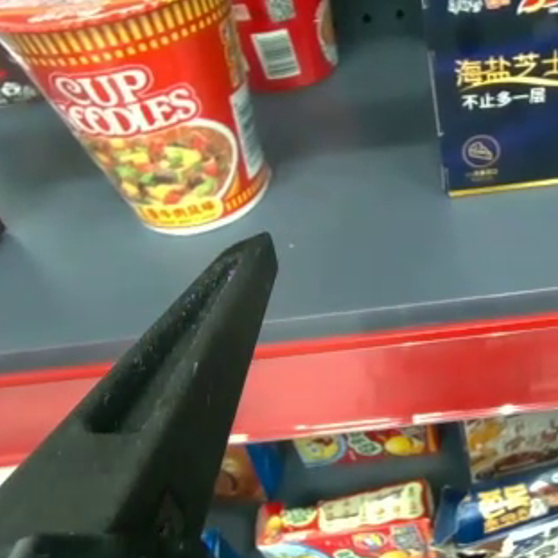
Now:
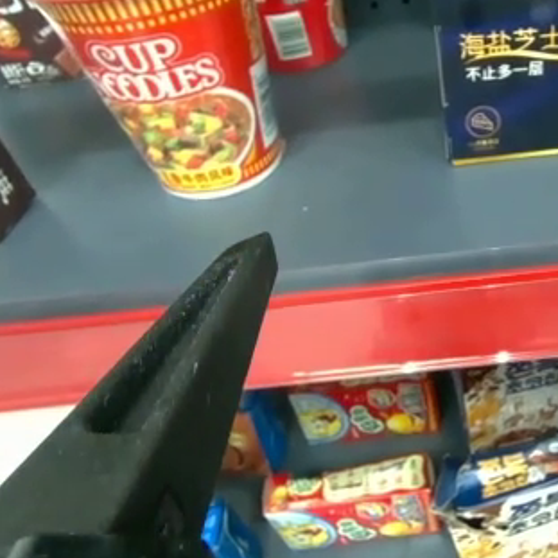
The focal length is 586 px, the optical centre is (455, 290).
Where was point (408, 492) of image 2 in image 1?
[406, 522]
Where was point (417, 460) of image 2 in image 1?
[415, 487]
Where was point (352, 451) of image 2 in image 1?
[349, 474]
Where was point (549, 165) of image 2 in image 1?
[553, 197]
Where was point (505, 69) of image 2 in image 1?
[504, 96]
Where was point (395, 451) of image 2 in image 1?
[393, 475]
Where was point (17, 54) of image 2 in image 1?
out of view
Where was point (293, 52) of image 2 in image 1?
[280, 72]
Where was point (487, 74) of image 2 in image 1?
[485, 102]
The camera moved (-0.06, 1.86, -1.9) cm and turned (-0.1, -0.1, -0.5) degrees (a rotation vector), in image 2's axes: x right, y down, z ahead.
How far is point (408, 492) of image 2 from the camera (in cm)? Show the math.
Same point in image 1: (406, 522)
Lens distortion: small
With the camera's turn undone = (406, 522) rotated by (0.1, 0.1, 0.5) degrees = (405, 520)
Disparity in y = 520 - 492 = 28 px
Pixels from centre = 520 - 290 = 230 px
Depth = (focal length × move down - pixels from centre × move ahead) / disparity = (586 × 1.86 - 230 × (-1.9)) / 28 = (1089.96 - (-437)) / 28 = 1526.96 / 28 = 54.5 cm
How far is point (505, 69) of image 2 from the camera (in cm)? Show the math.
Same point in image 1: (504, 96)
Lens distortion: small
With the camera's turn undone = (504, 96) rotated by (0.1, 0.1, 0.5) degrees = (507, 95)
Disparity in y = 95 - 69 = 26 px
Pixels from centre = 95 - 290 = -195 px
Depth = (focal length × move down - pixels from centre × move ahead) / disparity = (586 × 1.86 - (-195) × (-1.9)) / 26 = (1089.96 - 370.5) / 26 = 719.46 / 26 = 27.7 cm
